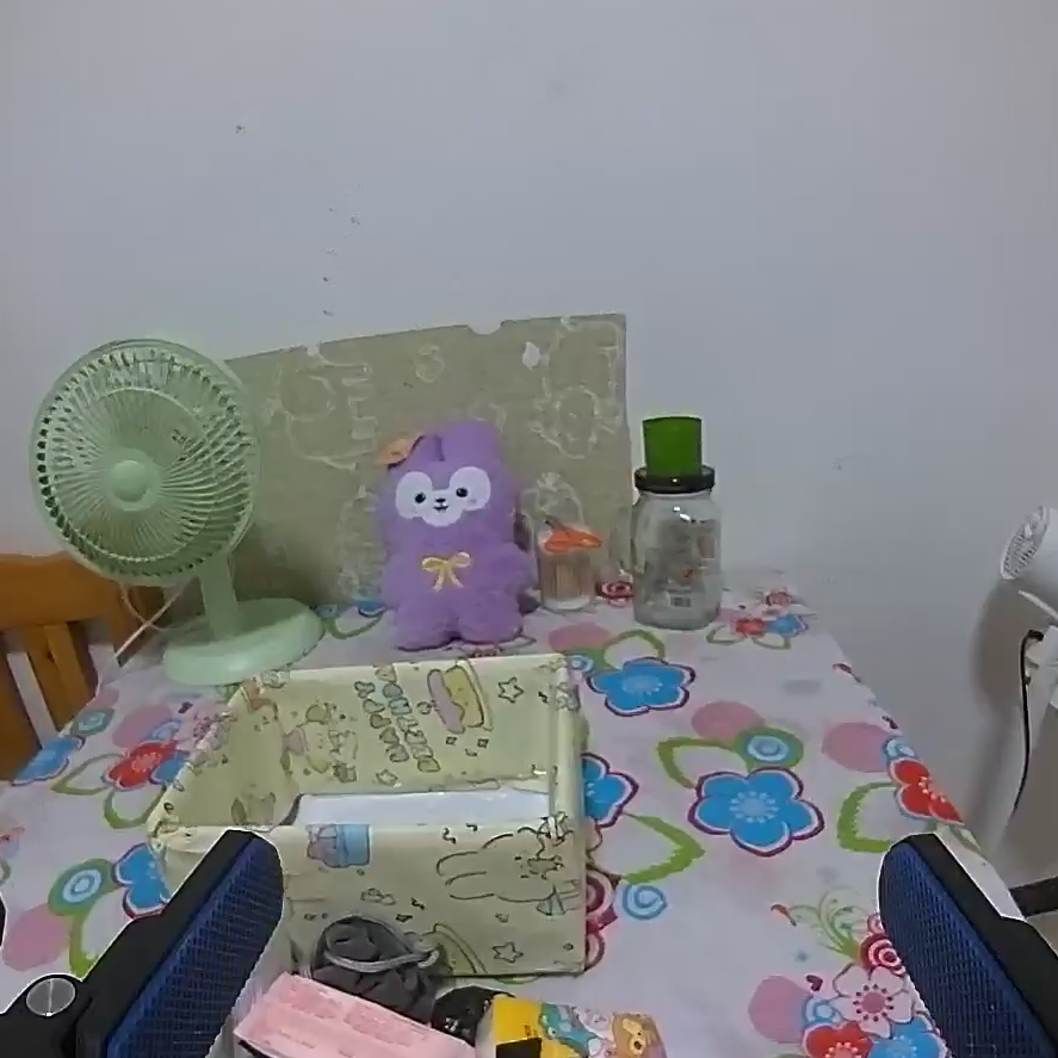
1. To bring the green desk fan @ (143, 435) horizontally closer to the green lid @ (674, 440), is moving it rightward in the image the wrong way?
no
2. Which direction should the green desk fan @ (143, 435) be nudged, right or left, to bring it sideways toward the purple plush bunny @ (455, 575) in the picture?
right
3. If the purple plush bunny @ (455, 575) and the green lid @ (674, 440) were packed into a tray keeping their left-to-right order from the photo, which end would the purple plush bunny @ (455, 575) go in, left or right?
left
